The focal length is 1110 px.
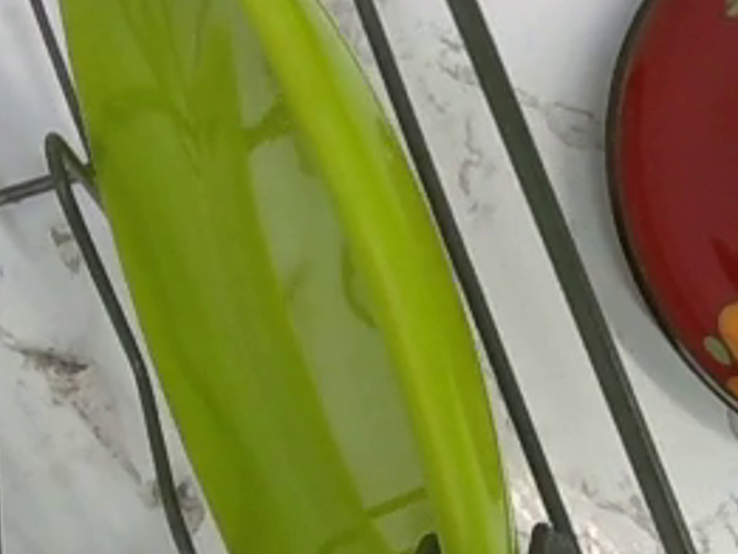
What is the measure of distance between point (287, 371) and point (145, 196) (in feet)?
0.144

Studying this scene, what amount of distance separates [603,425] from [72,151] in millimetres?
148

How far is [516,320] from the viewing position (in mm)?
284

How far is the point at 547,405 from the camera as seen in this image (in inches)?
11.03

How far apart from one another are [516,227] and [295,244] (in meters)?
0.129

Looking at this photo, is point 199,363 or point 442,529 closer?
point 442,529

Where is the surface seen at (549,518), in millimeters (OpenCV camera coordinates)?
(46, 61, 273)

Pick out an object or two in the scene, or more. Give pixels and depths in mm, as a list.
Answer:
- lime-green plate (272, 221): 175 mm

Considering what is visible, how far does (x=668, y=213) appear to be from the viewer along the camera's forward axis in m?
0.281

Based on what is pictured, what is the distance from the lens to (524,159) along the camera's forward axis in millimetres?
294

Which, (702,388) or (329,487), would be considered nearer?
(329,487)

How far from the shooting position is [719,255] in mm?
284

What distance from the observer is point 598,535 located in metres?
0.273

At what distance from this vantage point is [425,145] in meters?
0.292

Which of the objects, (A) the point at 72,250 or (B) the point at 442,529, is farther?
(A) the point at 72,250

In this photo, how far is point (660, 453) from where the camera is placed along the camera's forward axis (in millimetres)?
279

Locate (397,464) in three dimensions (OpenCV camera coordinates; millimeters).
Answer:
(4, 27, 159)

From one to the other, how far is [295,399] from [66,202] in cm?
12.2
